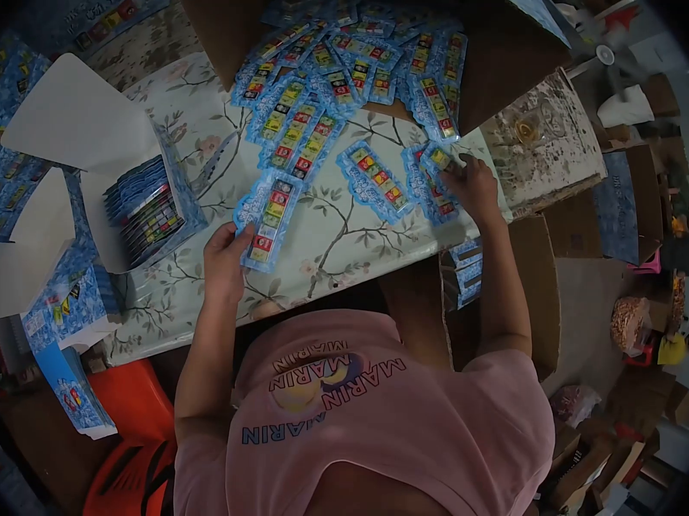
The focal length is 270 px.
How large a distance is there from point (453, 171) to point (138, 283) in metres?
0.606

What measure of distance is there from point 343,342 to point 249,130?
1.228ft

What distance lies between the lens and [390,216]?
0.432m

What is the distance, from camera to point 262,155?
0.402m

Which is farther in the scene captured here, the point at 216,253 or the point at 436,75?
the point at 436,75

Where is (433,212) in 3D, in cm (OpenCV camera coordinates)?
(15.5, -8.0, 44.1)

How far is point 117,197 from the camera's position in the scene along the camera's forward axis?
298 mm

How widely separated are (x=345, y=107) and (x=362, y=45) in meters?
0.142

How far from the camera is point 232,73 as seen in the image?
36.5 centimetres

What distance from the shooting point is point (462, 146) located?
448 millimetres

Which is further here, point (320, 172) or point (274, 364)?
point (320, 172)

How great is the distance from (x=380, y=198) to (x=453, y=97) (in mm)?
263

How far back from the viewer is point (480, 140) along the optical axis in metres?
0.456

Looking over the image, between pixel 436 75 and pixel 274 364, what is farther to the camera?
pixel 436 75

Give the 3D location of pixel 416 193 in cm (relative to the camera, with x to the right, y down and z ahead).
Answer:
(12.5, -11.2, 43.8)

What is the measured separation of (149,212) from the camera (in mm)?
336

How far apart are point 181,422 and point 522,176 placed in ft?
2.548

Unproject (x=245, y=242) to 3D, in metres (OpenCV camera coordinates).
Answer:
(-0.136, -0.022, 0.348)

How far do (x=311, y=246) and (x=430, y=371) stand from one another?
0.261 metres

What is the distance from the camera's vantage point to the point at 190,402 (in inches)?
11.04

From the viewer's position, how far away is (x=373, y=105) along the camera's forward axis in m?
0.419
